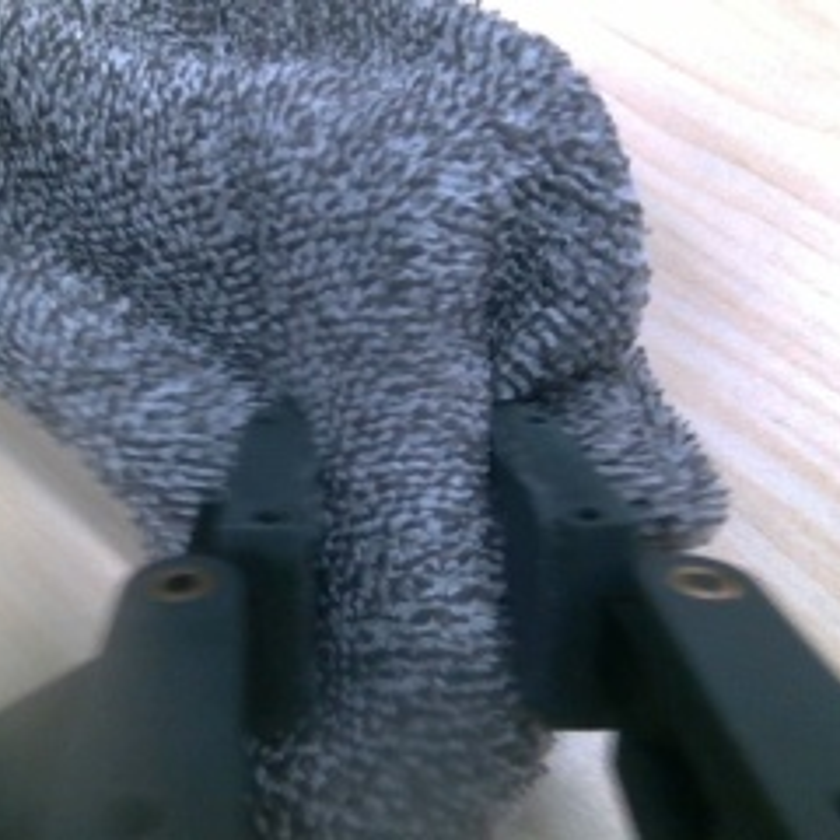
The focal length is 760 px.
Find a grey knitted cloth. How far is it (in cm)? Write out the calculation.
Pixel: (197, 208)
Edges: (112, 487), (590, 92)
Apparent size = √((590 - 112)² + (487 - 92)²) = 620 px
Actual size ≈ 7.9 cm
Depth = focal length × actual size / apparent size = 760 × 7.9 / 620 = 9.7 cm
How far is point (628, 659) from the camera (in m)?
0.07
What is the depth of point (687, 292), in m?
0.13
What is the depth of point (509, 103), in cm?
9.7
